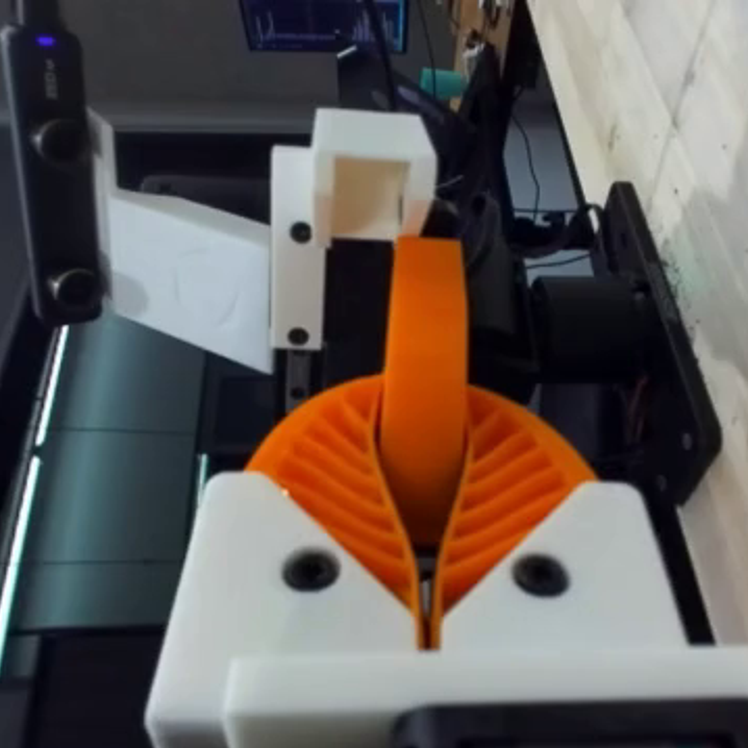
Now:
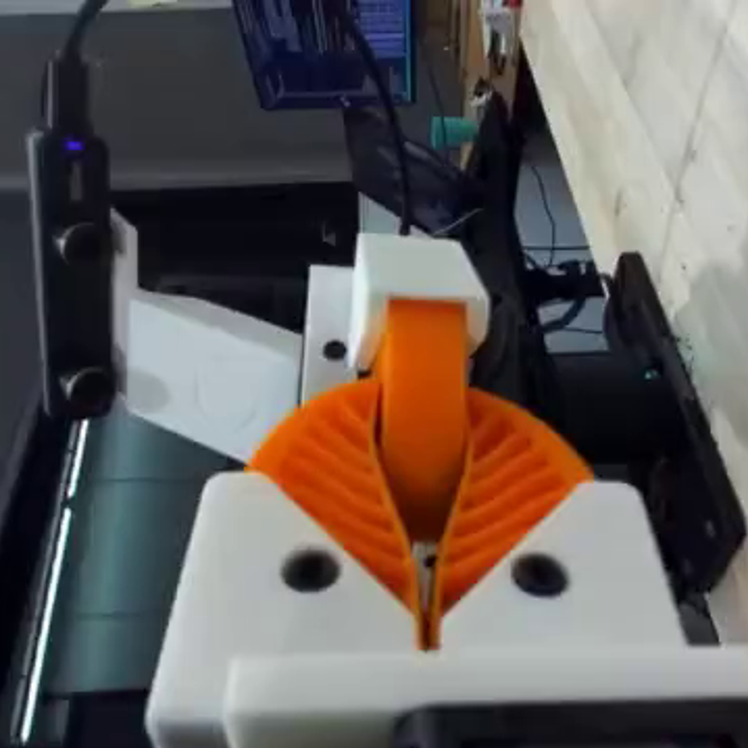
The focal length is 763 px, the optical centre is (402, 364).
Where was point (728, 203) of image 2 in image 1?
[724, 121]
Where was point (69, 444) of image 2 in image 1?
[39, 391]
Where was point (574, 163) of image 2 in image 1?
[568, 99]
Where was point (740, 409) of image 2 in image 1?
[724, 324]
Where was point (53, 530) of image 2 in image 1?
[20, 478]
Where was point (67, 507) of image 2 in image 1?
[35, 455]
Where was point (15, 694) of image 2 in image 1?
out of view
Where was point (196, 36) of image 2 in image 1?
out of view
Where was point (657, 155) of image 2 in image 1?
[655, 82]
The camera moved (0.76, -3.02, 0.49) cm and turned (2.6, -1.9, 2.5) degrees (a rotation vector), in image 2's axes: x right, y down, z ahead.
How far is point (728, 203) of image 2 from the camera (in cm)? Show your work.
Match in image 1: (724, 121)
Lens distortion: small
With the camera's turn undone = (724, 121) rotated by (-2.6, 1.9, -2.5) degrees = (739, 141)
Shift in y = 141 − 203 = -62 px
Pixels from centre = 141 − 364 = -223 px
Depth = (focal length × move down − pixels from centre × move ahead) / shift = (763 × (-3.02) − (-223) × 0.49) / (-62) = (-2304.26 − (-109.27)) / (-62) = -2194.99 / (-62) = 35.4 cm
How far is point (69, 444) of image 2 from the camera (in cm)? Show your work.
Match in image 1: (39, 391)
Lens distortion: small
With the camera's turn undone = (39, 391) rotated by (-2.6, 1.9, -2.5) degrees = (71, 440)
Shift in y = 440 − 444 = -4 px, too small to triangulate
Depth ≈ 327.6 cm
